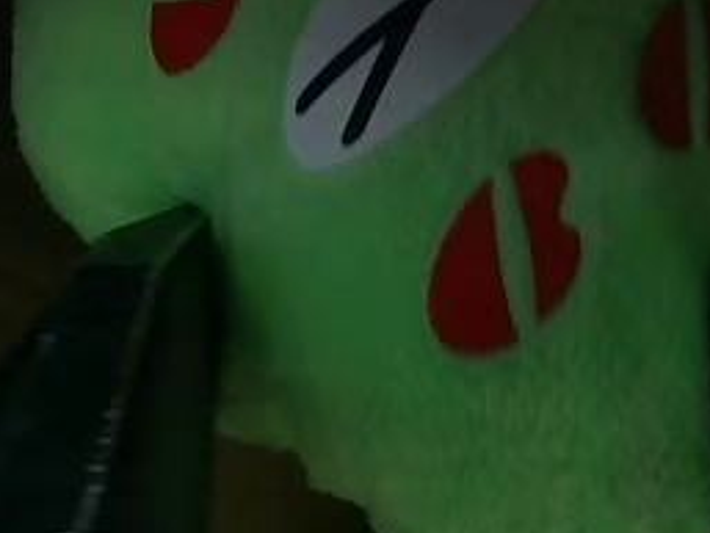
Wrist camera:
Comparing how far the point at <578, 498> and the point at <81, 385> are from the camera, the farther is the point at <578, 498>.
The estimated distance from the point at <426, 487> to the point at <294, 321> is 18 mm.
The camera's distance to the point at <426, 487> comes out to 97 mm.
